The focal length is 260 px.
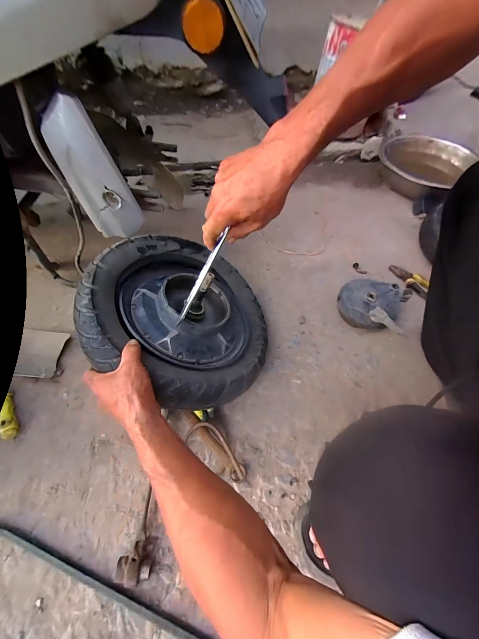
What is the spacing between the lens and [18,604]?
404mm

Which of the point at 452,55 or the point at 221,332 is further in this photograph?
the point at 221,332

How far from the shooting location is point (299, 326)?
676 mm

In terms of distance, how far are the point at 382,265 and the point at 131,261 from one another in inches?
28.69

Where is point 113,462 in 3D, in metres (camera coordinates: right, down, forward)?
(-0.245, 0.279, 0.510)

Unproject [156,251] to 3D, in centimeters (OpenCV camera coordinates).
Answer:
(-17.3, -14.1, 54.4)

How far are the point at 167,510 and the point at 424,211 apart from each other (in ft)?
3.699

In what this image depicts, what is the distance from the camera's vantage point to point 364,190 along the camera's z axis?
3.333 feet

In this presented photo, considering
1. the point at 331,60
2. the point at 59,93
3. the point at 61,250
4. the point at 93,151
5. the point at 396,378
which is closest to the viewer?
the point at 59,93

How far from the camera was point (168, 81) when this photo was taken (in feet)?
4.542

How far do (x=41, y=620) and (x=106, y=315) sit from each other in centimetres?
46.9

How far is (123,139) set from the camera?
26.41 inches

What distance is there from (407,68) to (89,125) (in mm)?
452

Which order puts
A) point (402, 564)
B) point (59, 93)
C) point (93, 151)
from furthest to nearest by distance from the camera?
1. point (93, 151)
2. point (59, 93)
3. point (402, 564)

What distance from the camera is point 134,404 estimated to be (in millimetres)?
339

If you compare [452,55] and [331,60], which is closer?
[452,55]

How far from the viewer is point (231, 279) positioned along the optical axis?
654 millimetres

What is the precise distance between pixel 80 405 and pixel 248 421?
1.189 feet

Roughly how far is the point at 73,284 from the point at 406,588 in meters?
0.820

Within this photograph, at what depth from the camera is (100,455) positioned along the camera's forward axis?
51.5 cm

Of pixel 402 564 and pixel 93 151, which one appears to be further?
pixel 93 151

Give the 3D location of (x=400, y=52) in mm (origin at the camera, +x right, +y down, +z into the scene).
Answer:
(137, -228, 223)

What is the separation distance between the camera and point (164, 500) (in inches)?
10.88
